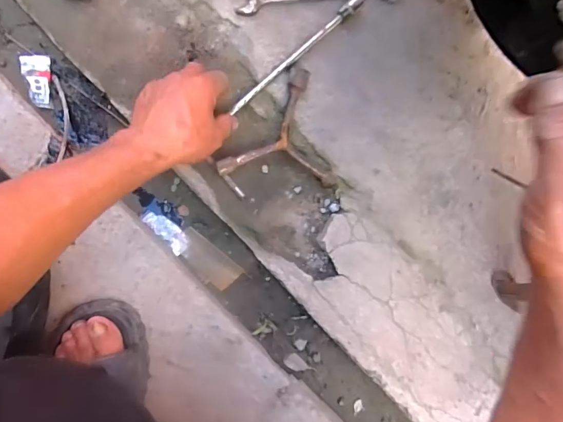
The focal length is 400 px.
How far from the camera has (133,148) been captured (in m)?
0.35

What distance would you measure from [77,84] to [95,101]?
0.03 m

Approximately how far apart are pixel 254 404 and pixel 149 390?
13.9cm

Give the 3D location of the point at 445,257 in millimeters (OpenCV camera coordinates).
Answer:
(224, 65, 578)

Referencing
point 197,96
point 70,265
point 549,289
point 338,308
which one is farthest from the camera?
point 338,308

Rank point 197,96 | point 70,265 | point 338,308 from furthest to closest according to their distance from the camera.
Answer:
point 338,308 → point 70,265 → point 197,96

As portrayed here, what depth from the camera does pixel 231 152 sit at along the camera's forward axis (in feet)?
1.70

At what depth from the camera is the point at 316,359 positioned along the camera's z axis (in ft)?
1.92

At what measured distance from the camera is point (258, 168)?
20.57 inches

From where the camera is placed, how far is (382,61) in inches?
21.41

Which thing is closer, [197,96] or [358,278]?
[197,96]

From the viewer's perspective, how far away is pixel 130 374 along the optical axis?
0.46m

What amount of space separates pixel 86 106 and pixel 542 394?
0.54 metres

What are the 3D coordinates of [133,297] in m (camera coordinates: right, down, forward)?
(-0.187, 0.109, 0.489)

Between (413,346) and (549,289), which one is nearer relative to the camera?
(549,289)

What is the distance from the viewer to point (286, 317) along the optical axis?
56.3 cm

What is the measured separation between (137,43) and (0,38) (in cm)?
17.0

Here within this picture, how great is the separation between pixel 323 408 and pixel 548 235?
42.6 cm

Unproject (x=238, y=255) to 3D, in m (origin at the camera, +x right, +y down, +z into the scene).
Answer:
(-0.060, 0.061, 0.547)

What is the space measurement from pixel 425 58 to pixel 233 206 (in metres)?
0.32

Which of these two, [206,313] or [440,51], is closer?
[206,313]

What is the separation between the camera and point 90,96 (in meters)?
0.49

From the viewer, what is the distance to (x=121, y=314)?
462mm
